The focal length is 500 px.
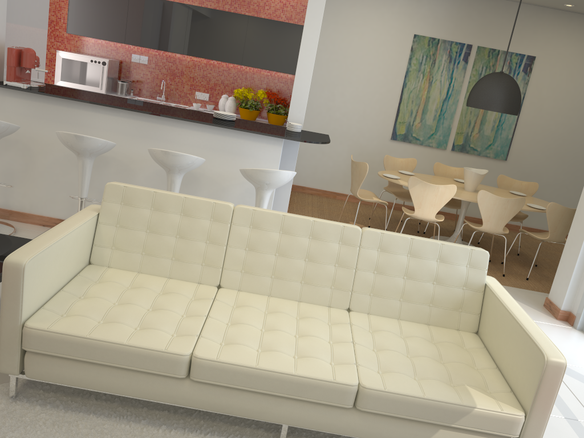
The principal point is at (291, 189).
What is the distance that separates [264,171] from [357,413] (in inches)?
76.7

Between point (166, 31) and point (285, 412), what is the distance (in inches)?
226

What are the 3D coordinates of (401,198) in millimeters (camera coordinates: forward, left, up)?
(6439, -1400, -115)

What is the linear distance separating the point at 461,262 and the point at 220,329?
148cm

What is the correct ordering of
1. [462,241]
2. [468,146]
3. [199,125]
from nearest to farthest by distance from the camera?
1. [199,125]
2. [462,241]
3. [468,146]

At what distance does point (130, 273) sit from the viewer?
297 cm

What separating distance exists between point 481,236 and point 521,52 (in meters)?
2.63

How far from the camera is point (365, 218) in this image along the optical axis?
22.4ft

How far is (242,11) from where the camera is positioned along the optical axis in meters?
7.08

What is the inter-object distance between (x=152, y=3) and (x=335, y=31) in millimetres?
2509

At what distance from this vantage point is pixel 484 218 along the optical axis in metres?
5.41

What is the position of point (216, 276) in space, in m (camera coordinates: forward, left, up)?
(3.00, 0.45, -0.52)

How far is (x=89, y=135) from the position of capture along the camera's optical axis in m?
4.39

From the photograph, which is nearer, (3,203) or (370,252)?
(370,252)

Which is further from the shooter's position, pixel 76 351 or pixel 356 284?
pixel 356 284

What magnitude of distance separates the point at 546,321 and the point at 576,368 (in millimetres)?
768

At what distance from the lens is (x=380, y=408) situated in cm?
232

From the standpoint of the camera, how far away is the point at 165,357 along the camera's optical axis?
2295 millimetres

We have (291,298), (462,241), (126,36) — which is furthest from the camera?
(126,36)

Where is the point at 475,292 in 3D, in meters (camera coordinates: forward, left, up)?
(3.02, -1.10, -0.62)

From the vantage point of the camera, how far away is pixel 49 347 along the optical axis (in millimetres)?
2305

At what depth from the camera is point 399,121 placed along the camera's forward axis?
7.33 m

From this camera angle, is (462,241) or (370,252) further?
(462,241)
